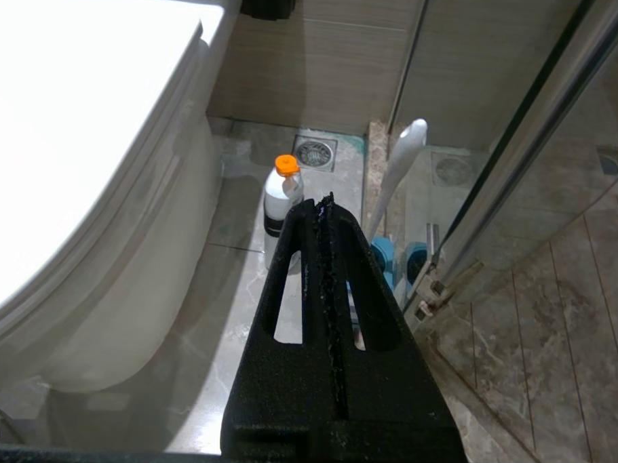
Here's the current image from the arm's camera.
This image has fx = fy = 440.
Input: Compared with point column 113, row 223, is the floor drain at column 315, row 154 closer to the camera? (yes/no)
Output: no
Input: Compared with point column 549, row 262, is the toilet brush at column 399, row 168 closer to the camera? (yes/no)
Output: yes
Input: Compared with point column 465, row 161, is the orange cap at column 286, row 165 closer to the camera? (yes/no)
Output: no
Input: Compared with point column 98, row 132, is point column 172, row 125 closer to the camera? (yes/no)
Output: no
